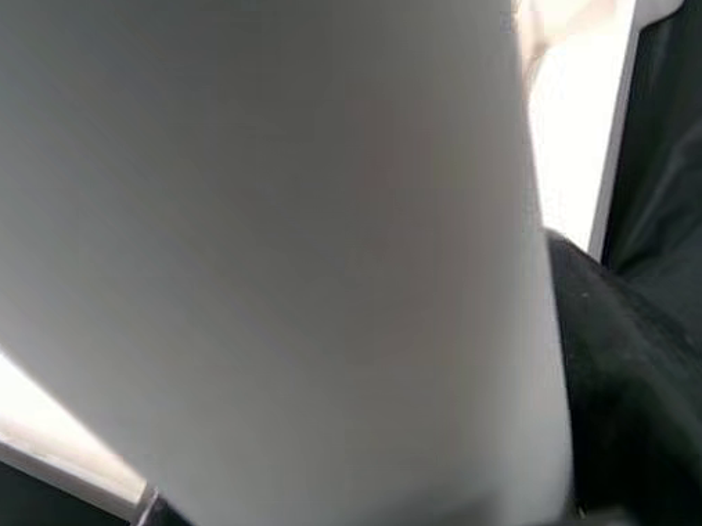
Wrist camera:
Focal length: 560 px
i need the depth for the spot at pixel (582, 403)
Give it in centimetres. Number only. 6.4
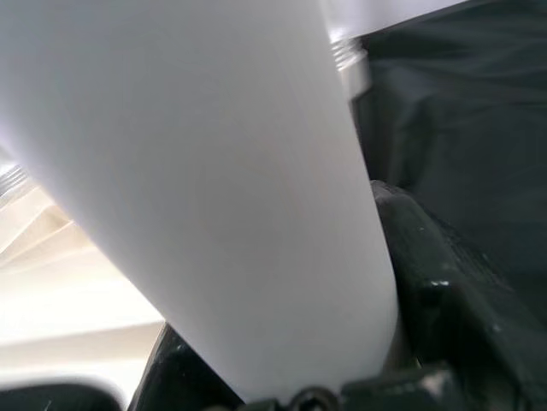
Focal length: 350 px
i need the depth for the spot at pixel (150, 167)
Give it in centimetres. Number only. 5.0
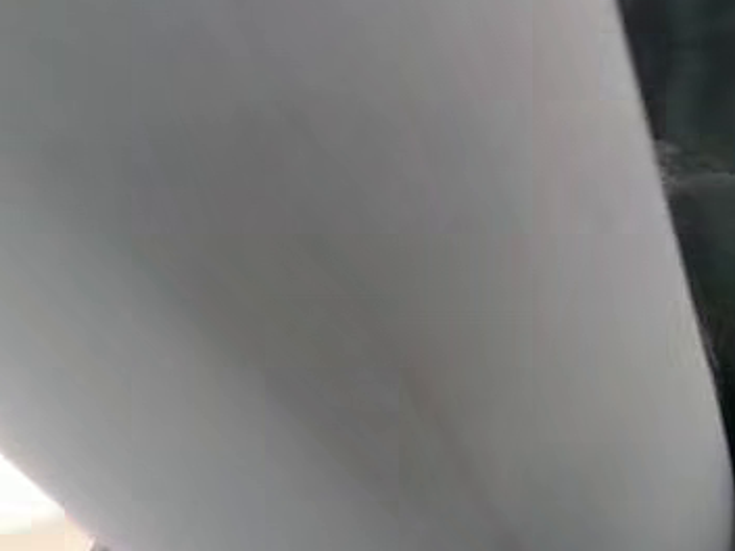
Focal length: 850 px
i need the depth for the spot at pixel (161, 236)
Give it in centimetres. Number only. 5.3
